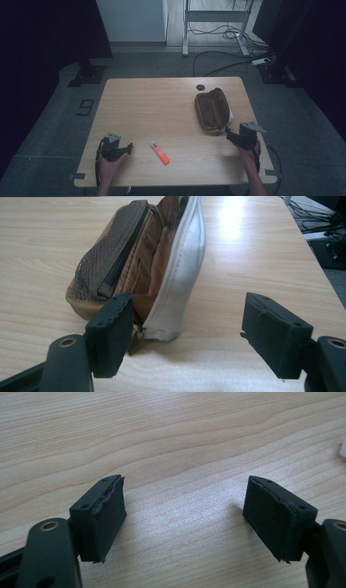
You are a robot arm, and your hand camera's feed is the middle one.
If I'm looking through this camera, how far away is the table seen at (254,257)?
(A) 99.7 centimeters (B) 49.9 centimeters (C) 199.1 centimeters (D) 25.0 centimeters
D
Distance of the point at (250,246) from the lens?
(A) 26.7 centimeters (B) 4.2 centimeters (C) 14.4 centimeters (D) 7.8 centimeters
A
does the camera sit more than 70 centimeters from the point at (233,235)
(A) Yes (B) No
B
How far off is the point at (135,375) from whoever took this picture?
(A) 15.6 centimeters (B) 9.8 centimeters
A
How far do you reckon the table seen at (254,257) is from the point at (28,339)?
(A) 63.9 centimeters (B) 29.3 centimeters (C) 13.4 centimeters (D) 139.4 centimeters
B
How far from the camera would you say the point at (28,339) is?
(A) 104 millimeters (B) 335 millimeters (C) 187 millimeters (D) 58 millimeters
C
